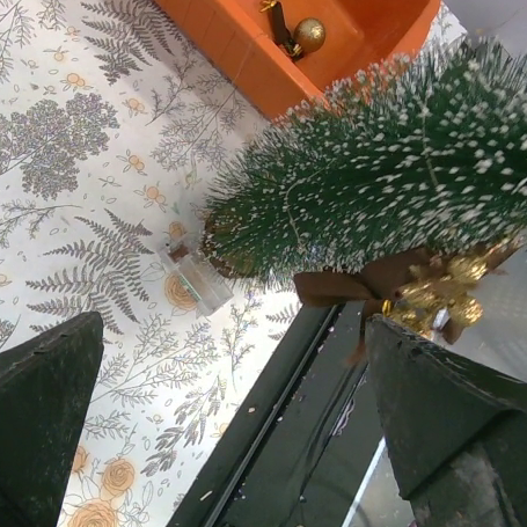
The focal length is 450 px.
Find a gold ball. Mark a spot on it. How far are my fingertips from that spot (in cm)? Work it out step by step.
Where the fingertips would meet: at (230, 324), depth ≈ 14.9 cm
Gold ball: at (308, 35), depth ≈ 52.4 cm
Forward = object depth − fingertip depth = 52.4 − 14.9 = 37.5 cm
Right of the fingertips ≈ 8.6 cm
Down from the fingertips ≈ -28.9 cm
Distance = √(forward² + right² + down²) = √(37.5² + 8.6² + (-28.9)²) = 48.1 cm
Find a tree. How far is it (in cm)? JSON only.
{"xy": [460, 148], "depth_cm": 16.3}
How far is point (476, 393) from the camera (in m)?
0.082
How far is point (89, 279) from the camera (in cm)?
40.3
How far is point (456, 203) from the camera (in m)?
0.168
